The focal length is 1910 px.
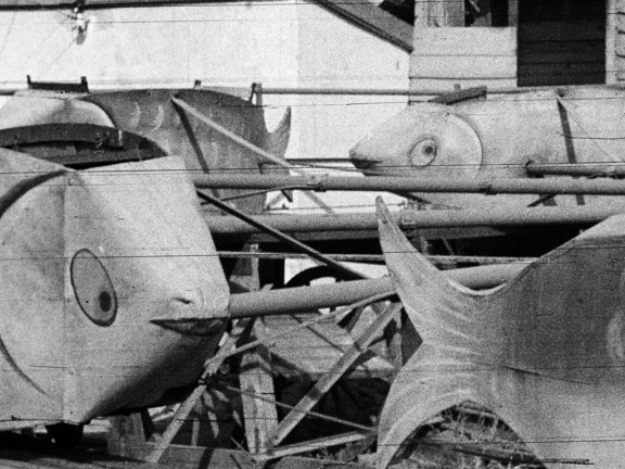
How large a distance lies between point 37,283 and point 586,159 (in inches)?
250

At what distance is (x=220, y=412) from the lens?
12601 millimetres

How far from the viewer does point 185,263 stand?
1027 centimetres

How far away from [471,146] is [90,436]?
455 centimetres

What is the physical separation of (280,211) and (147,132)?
4.12ft

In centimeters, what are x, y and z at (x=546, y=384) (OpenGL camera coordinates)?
(95, -61, -775)

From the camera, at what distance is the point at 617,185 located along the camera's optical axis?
11943 mm

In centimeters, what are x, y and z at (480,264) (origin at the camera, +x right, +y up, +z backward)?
(103, -18, -1176)

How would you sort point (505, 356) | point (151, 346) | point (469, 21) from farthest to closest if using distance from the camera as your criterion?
point (469, 21)
point (151, 346)
point (505, 356)

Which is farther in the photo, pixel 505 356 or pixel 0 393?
pixel 0 393

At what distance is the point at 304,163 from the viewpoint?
44.1 ft

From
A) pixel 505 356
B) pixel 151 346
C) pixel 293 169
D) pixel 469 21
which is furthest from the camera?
pixel 469 21

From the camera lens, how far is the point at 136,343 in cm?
1017

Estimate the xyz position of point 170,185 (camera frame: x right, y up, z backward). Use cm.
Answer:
(-77, 27, -1040)

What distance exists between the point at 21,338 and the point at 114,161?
4.06 feet

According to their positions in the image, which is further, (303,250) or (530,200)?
(530,200)

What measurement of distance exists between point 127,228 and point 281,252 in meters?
2.39

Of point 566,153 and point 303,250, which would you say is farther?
point 566,153

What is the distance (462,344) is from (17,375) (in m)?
3.10

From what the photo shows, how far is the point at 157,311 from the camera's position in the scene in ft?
33.3

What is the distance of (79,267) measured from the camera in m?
10.2

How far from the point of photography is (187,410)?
37.9ft

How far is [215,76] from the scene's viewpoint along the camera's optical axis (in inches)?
854
